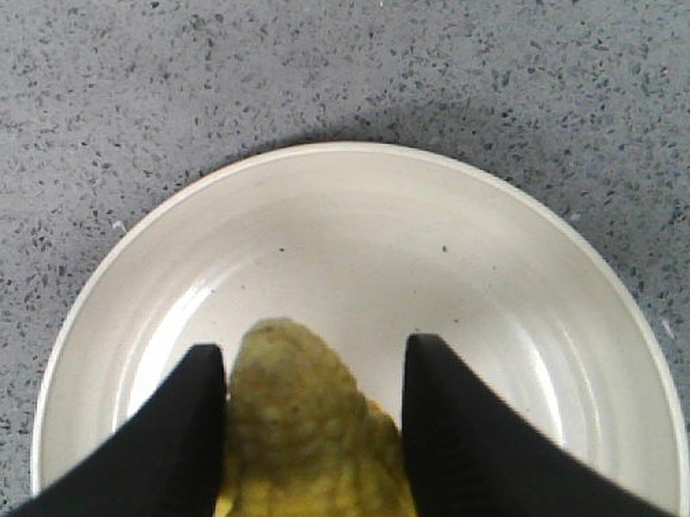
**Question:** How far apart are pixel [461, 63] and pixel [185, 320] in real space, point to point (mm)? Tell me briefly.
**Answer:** Around 125 mm, point to point.

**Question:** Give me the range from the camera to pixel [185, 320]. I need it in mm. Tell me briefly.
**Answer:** The camera is 218 mm from pixel [185, 320].

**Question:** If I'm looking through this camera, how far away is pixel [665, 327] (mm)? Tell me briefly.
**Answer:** Maybe 223 mm.

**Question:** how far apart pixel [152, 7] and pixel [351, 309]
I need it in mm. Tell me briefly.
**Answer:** About 127 mm.

